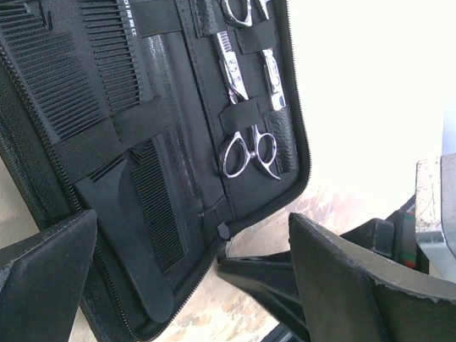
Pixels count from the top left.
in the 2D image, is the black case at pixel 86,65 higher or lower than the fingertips In the 2D image, the black case at pixel 86,65 appears higher than the fingertips.
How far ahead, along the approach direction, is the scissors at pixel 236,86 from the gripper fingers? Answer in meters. 0.109 m or so.
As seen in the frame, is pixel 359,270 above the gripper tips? No.
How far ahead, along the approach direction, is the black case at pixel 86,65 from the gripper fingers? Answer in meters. 0.056 m or so.
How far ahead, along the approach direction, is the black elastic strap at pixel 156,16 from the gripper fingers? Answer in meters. 0.104 m or so.
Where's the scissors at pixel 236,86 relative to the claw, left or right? From what I can see, right.
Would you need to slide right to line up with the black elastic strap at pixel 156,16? No.
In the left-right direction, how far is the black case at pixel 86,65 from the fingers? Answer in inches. Looks like 1.9 in left.
